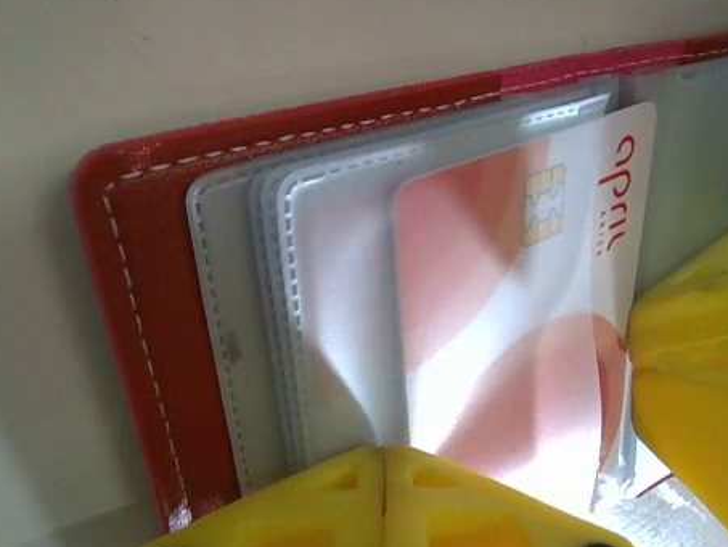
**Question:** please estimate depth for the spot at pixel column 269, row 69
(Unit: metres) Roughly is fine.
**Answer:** 0.08 m from the camera.

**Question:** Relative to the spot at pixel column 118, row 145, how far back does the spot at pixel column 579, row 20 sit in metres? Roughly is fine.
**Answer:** Something like 0.03 m.

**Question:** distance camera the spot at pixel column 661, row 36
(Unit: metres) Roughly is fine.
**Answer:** The depth is 0.11 m.

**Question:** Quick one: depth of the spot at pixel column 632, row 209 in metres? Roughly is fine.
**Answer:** I'd say 0.11 m.

